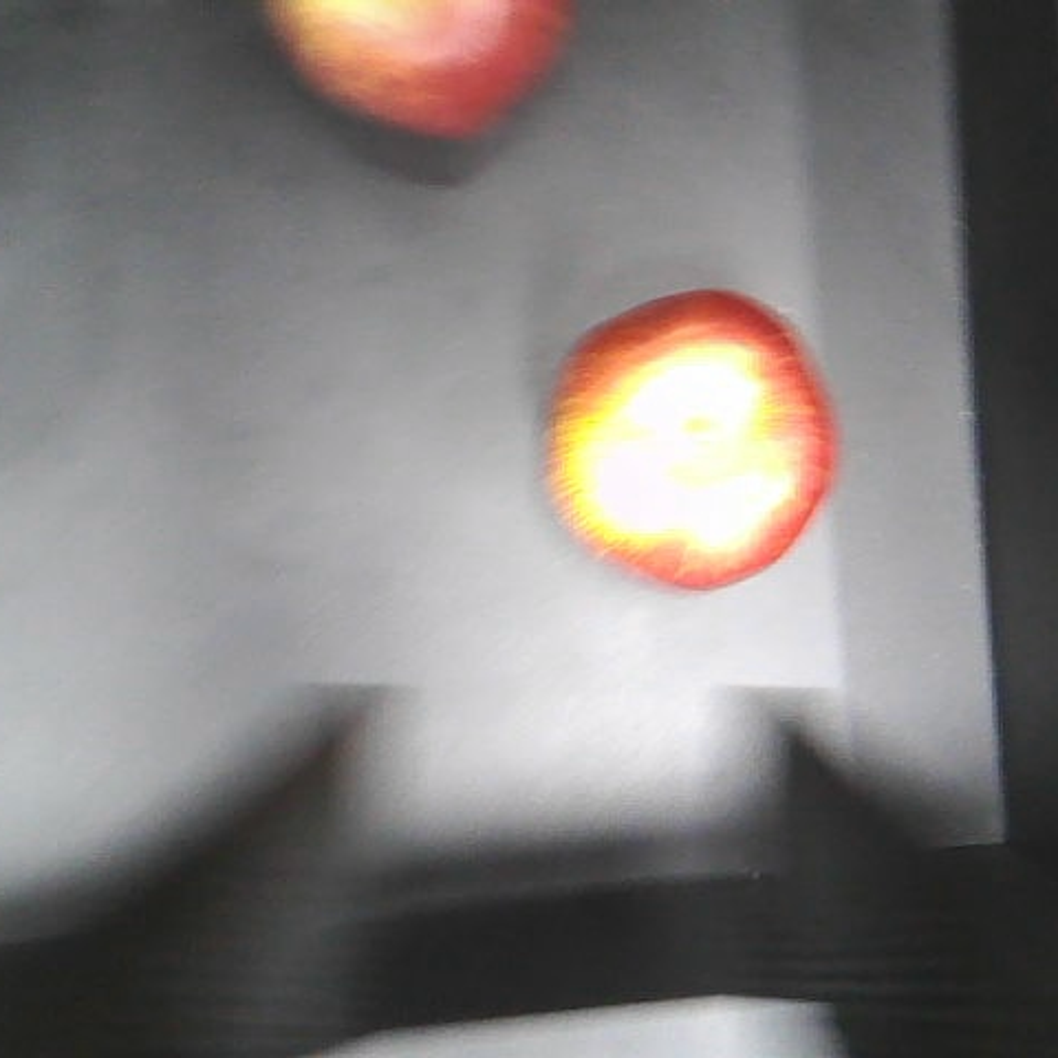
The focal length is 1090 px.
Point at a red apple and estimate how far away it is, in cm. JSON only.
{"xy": [693, 439], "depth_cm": 26.0}
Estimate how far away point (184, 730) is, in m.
0.338
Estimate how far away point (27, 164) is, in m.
0.322
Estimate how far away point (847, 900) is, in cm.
9.9
